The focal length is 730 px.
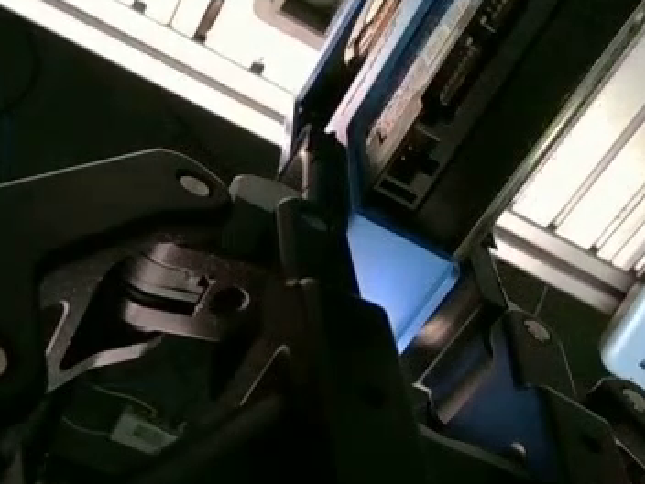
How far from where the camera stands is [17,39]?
1265 millimetres

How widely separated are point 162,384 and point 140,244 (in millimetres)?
1551

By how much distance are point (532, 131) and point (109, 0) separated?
1.234 feet

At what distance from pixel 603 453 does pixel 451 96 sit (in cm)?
6.4

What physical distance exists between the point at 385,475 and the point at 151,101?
132.3 centimetres

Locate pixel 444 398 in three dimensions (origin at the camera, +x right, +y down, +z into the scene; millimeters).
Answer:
(21, 27, 124)

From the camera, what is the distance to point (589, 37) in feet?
0.393

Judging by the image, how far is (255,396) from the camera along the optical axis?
0.310 ft

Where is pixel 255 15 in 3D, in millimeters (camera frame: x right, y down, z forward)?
(-41, -138, 447)

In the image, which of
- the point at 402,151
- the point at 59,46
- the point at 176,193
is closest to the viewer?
the point at 176,193

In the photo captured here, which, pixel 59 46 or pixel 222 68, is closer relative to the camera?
pixel 222 68

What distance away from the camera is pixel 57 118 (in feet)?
4.371

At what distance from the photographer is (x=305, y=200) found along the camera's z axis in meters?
0.122

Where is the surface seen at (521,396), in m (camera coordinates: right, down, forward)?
(0.029, 0.023, 0.105)

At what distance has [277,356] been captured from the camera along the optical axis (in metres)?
0.094

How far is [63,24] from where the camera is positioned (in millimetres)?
445

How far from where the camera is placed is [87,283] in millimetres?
93

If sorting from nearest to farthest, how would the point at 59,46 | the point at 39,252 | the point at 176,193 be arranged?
the point at 39,252 < the point at 176,193 < the point at 59,46

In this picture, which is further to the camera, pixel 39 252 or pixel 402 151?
pixel 402 151

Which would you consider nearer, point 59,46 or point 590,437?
point 590,437

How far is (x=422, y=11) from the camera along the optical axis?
0.466 ft

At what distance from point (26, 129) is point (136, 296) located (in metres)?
1.356

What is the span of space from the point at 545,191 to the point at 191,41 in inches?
10.24
